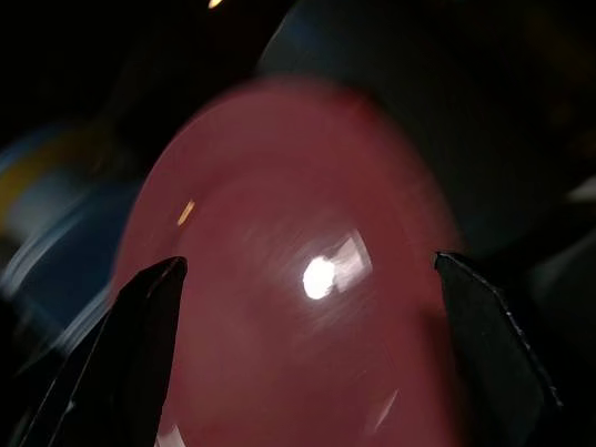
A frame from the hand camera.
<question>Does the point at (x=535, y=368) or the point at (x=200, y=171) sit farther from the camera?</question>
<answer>the point at (x=200, y=171)</answer>
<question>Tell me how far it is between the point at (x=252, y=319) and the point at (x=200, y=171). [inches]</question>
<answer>3.1 inches</answer>
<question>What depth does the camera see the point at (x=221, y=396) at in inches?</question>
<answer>7.8 inches</answer>
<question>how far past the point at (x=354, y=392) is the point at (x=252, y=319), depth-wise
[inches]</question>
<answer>1.6 inches</answer>
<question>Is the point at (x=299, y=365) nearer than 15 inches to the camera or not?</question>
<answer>yes</answer>
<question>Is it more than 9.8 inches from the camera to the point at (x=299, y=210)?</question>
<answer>no</answer>
